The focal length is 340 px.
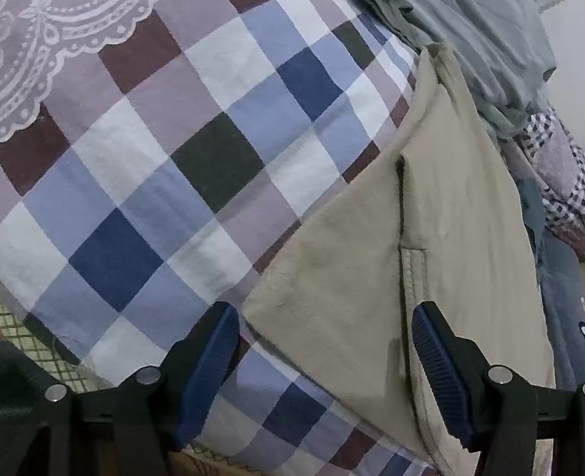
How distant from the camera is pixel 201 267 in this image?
113 mm

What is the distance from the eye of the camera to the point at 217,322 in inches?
3.95

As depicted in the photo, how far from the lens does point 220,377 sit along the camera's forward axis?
0.098m

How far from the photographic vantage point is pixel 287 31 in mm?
118

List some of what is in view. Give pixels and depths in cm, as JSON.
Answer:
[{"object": "sleeve", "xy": [340, 256], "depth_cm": 13.6}, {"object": "checked bedsheet", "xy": [197, 146], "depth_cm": 10.6}]

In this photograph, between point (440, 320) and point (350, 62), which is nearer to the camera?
point (440, 320)

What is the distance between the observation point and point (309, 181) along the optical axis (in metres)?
0.129

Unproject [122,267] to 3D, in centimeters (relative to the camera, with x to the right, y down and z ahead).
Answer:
(-5.5, 1.0, 10.0)

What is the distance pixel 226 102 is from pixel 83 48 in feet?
0.179

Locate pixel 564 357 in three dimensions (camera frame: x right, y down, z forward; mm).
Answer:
(781, 366, 713)

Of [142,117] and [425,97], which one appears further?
[425,97]

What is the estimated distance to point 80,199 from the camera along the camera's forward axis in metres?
0.090

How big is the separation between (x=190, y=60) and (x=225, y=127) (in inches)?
1.05

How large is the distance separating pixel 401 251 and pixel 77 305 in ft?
0.445

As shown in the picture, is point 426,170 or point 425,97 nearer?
point 426,170

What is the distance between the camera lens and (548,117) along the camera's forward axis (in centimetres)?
82.3

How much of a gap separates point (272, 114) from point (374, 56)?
8.4cm

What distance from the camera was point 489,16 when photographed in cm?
41.9
